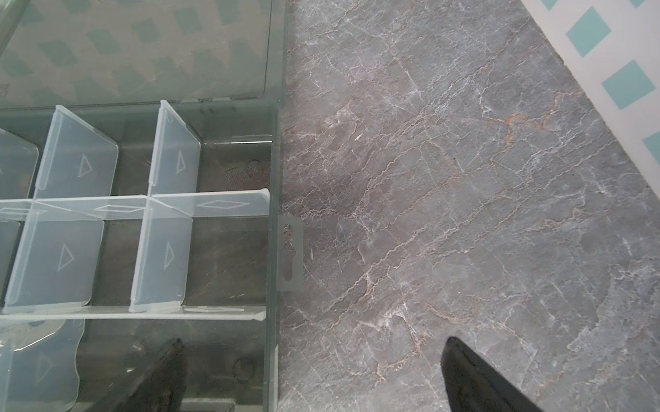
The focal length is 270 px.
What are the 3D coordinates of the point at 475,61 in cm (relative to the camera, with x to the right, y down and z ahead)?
(13.0, -12.2, 24.9)

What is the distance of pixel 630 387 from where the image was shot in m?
0.185

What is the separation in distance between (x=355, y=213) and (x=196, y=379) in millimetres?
159

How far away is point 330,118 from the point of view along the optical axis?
0.233 m

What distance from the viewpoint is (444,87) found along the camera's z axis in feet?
0.794

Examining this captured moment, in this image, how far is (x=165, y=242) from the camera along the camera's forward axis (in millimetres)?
168

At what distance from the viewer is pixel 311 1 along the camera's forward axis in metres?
0.267

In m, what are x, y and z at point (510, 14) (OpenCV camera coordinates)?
(0.170, -0.170, 0.263)

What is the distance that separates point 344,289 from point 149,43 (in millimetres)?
286

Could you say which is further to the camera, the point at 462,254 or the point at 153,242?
the point at 462,254

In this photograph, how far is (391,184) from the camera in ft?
0.717

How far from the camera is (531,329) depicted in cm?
19.3

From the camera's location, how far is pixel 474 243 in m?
0.207

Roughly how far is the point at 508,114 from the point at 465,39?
79mm

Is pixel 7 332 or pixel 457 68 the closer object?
pixel 7 332

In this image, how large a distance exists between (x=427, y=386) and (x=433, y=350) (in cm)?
2.1

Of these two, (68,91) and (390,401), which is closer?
(390,401)

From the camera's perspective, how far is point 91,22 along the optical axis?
0.257 meters

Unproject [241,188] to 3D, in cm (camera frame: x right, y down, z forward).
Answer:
(-7.3, -1.4, 21.4)

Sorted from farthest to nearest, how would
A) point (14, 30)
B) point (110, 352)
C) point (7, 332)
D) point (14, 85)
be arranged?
point (14, 30) → point (14, 85) → point (110, 352) → point (7, 332)

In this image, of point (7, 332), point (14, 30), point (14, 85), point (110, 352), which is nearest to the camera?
point (7, 332)

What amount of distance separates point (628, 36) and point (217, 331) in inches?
15.98

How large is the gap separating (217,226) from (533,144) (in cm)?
26.4
